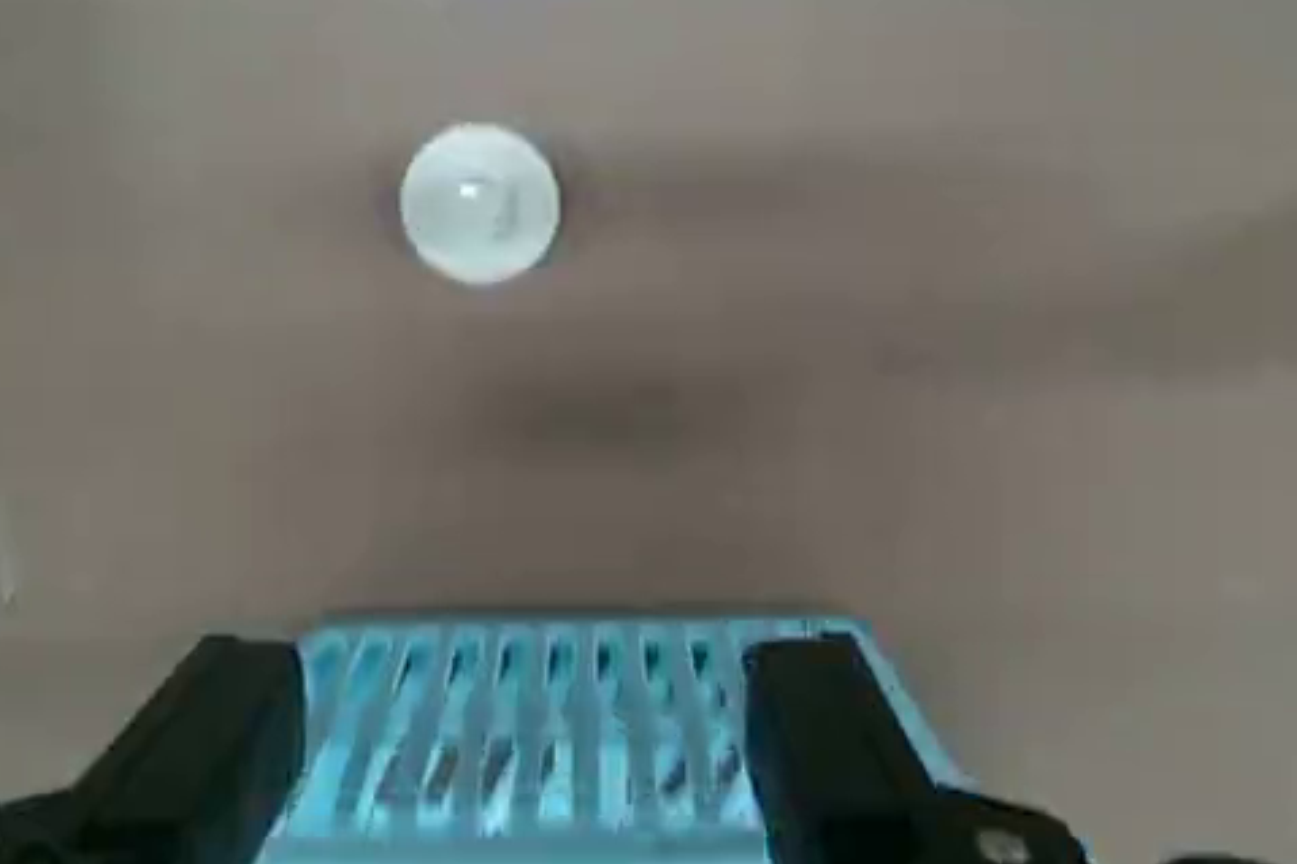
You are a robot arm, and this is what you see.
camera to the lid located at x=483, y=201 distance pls 39.7 cm
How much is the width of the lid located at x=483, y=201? 6.2 cm
